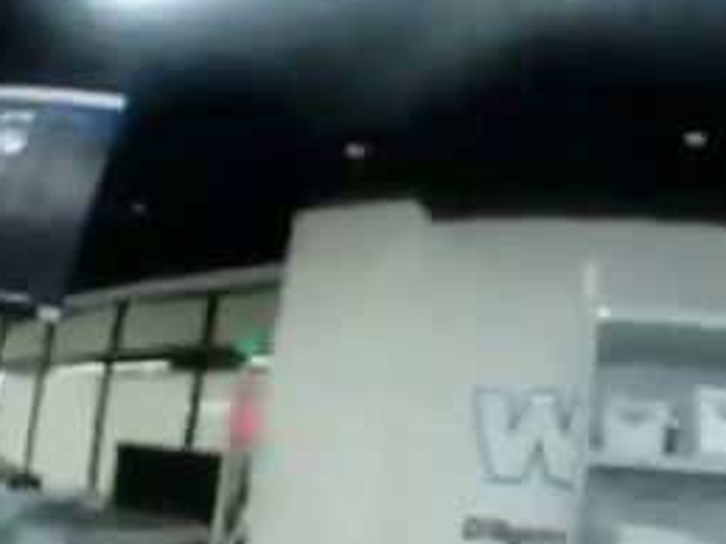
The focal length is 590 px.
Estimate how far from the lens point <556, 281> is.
295.4 cm
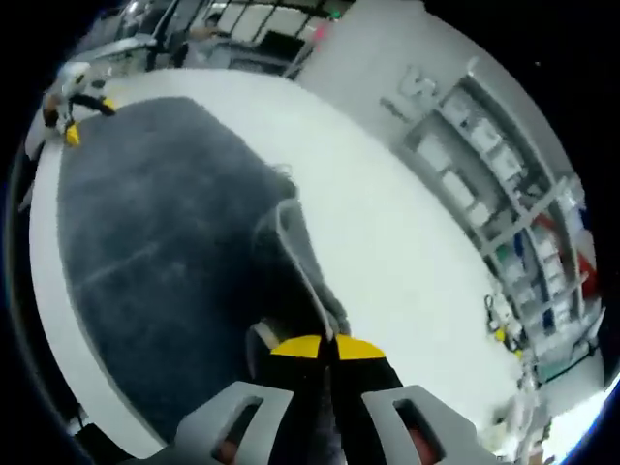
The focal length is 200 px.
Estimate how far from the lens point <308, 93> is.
85.2 cm
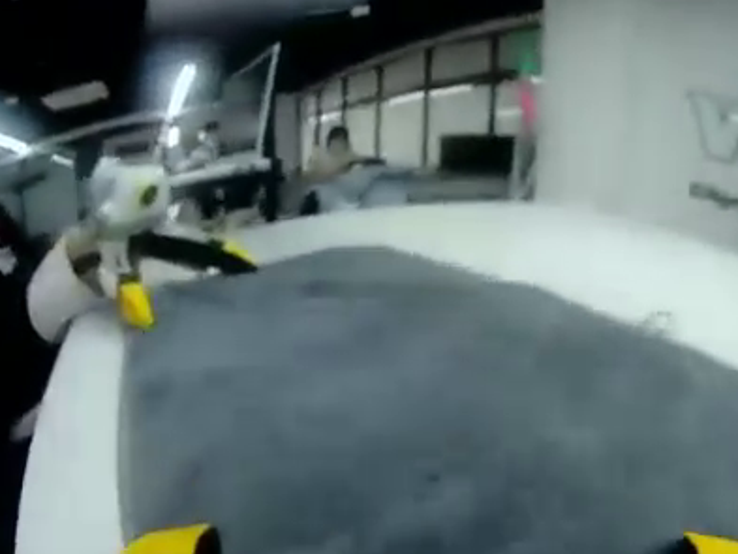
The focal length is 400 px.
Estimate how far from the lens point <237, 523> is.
10.1 cm
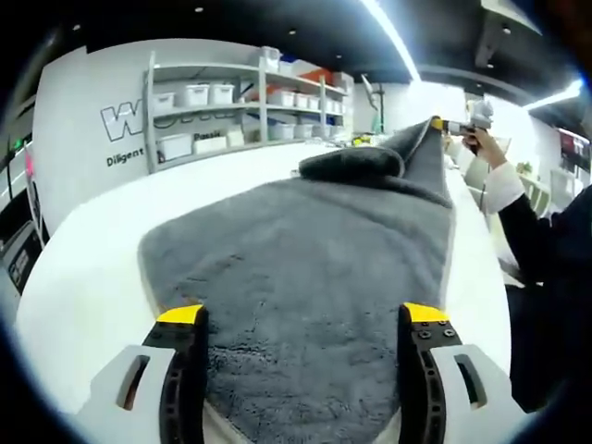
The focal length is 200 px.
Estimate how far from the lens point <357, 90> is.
504.4 cm
